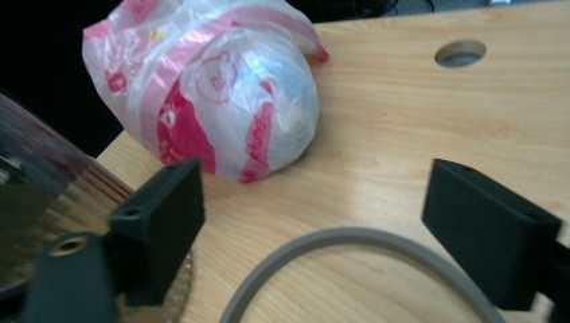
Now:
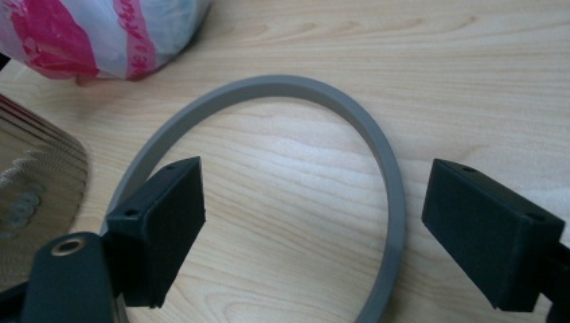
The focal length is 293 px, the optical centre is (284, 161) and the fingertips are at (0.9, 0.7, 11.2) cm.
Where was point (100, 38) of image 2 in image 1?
[224, 155]
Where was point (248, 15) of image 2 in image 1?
[356, 141]
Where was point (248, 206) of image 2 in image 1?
out of view
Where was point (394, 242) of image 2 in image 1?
out of view
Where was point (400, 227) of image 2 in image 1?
out of view
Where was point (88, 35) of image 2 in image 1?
[215, 151]
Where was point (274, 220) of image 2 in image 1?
out of view
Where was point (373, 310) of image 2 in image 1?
out of view
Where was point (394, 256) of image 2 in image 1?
out of view
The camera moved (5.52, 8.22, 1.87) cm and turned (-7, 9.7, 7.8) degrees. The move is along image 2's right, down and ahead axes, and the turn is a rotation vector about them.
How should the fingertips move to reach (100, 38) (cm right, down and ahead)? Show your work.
Same point in image 1: (224, 155)
Lens distortion: small
Without the rotation = (224, 155) rotated by (7, -9.7, -7.8) degrees = (166, 130)
Parallax in y = 130 − 38 = 92 px
Pixels from centre = 130 − 161 = -31 px
Depth = (focal length × move down − pixels from centre × move ahead) ÷ parallax = (293 × 8.22 − (-31) × 1.87) ÷ 92 = (2408.46 − (-57.97)) ÷ 92 = 2466.43 ÷ 92 = 26.8 cm
Right of the camera ≈ -17.0 cm
Down from the camera ≈ -11.3 cm
From the fingertips = (right, down, depth) − fingertips = (-17.0, -11.3, 26.8) − (0.9, 0.7, 11.2) = (-17.9, -12.0, 15.6) cm
Is that point where the fingertips would close? no
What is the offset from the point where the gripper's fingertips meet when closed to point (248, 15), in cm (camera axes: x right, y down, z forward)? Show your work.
Same point in image 1: (356, 141)
Lens distortion: small
Without the rotation = (356, 141) rotated by (7, -9.7, -7.8) degrees = (300, 99)
Parallax in y = 99 − 15 = 84 px
Pixels from centre = 99 − 161 = -62 px
Depth = (focal length × move down − pixels from centre × move ahead) ÷ parallax = (293 × 8.22 − (-62) × 1.87) ÷ 84 = (2408.46 − (-115.94)) ÷ 84 = 2524.4 ÷ 84 = 30.1 cm
Right of the camera = (x − centre x) × depth ÷ focal length = (248 − 284) × 30.1 ÷ 293 = -3.7 cm
Down from the camera = (y − centre y) × depth ÷ focal length = (15 − 161) × 30.1 ÷ 293 = -15.0 cm
From the fingertips = (right, down, depth) − fingertips = (-3.7, -15.0, 30.1) − (0.9, 0.7, 11.2) = (-4.6, -15.7, 18.9) cm
Is that point where the fingertips would close? no
